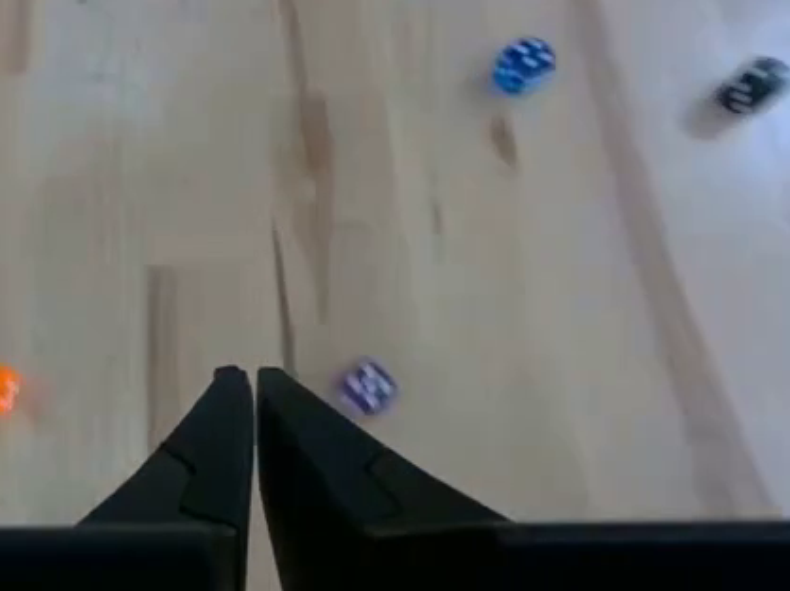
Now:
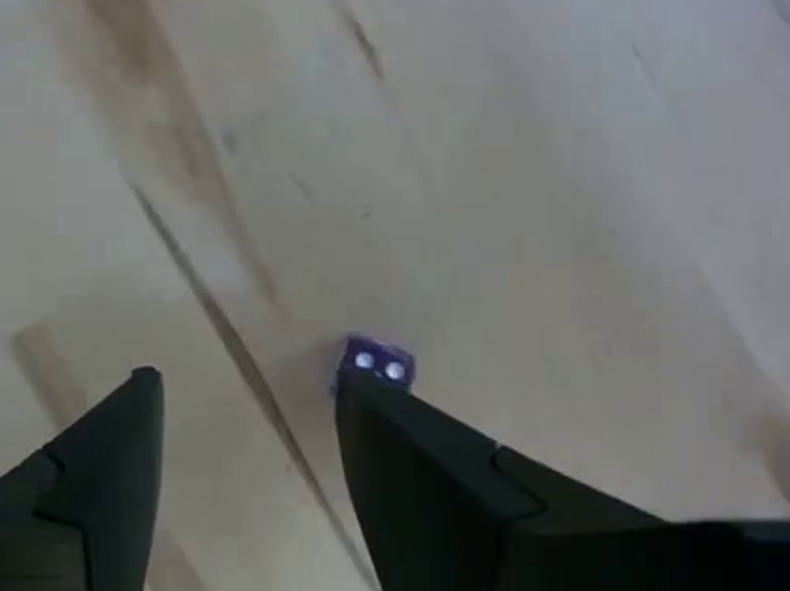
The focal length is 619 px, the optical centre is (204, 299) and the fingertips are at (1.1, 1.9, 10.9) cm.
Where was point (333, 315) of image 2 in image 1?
[356, 342]
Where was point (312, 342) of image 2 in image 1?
[337, 363]
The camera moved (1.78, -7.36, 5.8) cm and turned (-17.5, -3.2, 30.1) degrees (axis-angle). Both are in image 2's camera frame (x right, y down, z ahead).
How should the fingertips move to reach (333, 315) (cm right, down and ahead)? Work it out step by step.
Same point in image 1: (356, 342)
Lens distortion: small
With the camera's turn undone = (356, 342) rotated by (17.5, 3.2, -30.1) degrees = (350, 60)
Parallax in y = 60 − 315 = -255 px
Pixels from centre = 60 − 299 = -239 px
Depth = (focal length × move down − pixels from centre × move ahead) / parallax = (619 × (-7.36) − (-239) × 5.8) / (-255) = (-4555.84 − (-1386.2)) / (-255) = -3169.64 / (-255) = 12.4 cm
Right of the camera = (x − centre x) × depth / focal length = (333 − 204) × 12.4 / 619 = 2.6 cm
Down from the camera = (y − centre y) × depth / focal length = (315 − 299) × 12.4 / 619 = 0.3 cm
From the fingertips = (right, down, depth) − fingertips = (2.6, 0.3, 12.4) − (1.1, 1.9, 10.9) = (1.5, -1.6, 1.5) cm
If I closed now, would that point be between the fingertips? no
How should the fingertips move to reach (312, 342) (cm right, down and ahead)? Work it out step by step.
Same point in image 1: (337, 363)
Lens distortion: small
With the camera's turn undone = (337, 363) rotated by (17.5, 3.2, -30.1) degrees = (342, 91)
Parallax in y = 91 − 342 = -251 px
Pixels from centre = 91 − 299 = -208 px
Depth = (focal length × move down − pixels from centre × move ahead) / parallax = (619 × (-7.36) − (-208) × 5.8) / (-251) = (-4555.84 − (-1206.4)) / (-251) = -3349.44 / (-251) = 13.3 cm
Right of the camera = (x − centre x) × depth / focal length = (312 − 204) × 13.3 / 619 = 2.3 cm
Down from the camera = (y − centre y) × depth / focal length = (342 − 299) × 13.3 / 619 = 0.9 cm
From the fingertips = (right, down, depth) − fingertips = (2.3, 0.9, 13.3) − (1.1, 1.9, 10.9) = (1.2, -1.0, 2.4) cm
If I closed now, would that point be between the fingertips? no
